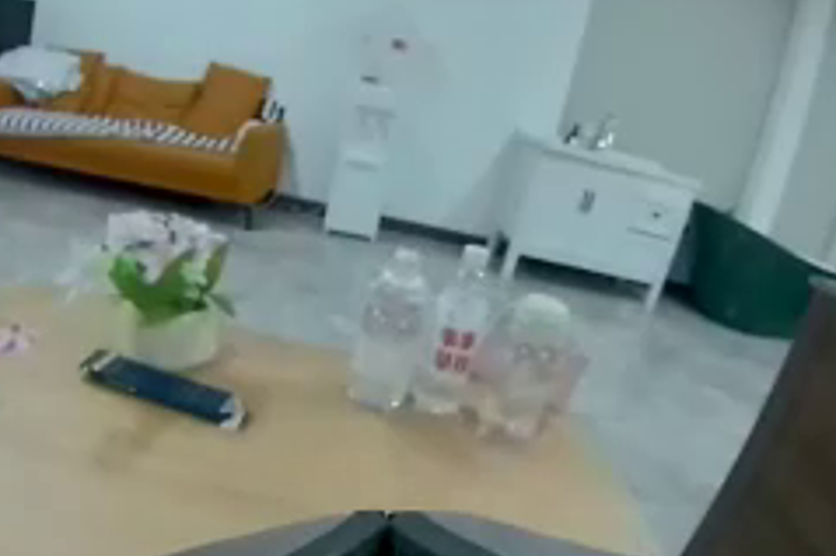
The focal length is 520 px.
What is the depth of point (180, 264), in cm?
56.5
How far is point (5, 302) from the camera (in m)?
0.66
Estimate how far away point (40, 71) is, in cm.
264.6
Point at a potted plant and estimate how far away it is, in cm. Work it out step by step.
Pixel: (162, 260)
Edges: (120, 294), (217, 284)
Size in the image = sqrt((217 - 120)^2 + (294 - 284)^2) = 98 px
Actual size: about 11.3 cm
Distance from the camera = focal length * actual size / size in the image = 520 * 11.3 / 98 = 60.0 cm
